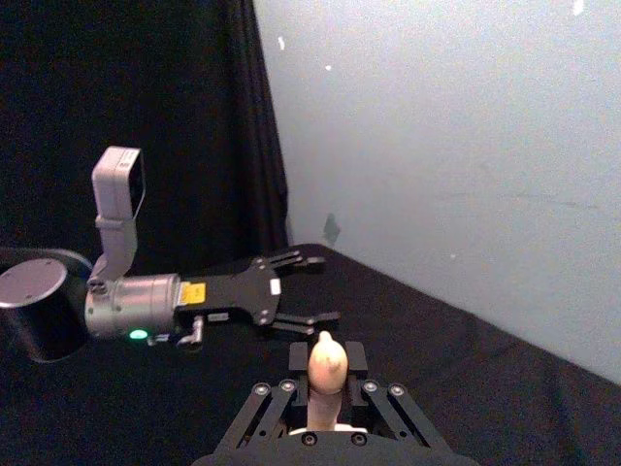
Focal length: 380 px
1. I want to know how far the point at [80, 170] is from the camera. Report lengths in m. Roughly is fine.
About 0.82 m.
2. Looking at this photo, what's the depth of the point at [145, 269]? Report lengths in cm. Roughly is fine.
92 cm or so.
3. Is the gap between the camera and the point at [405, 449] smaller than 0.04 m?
No
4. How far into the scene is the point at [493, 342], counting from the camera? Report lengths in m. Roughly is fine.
The camera is 0.46 m from the point at [493, 342].
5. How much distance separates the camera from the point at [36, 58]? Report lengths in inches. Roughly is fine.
29 in.
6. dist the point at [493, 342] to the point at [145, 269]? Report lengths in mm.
They're about 775 mm apart.
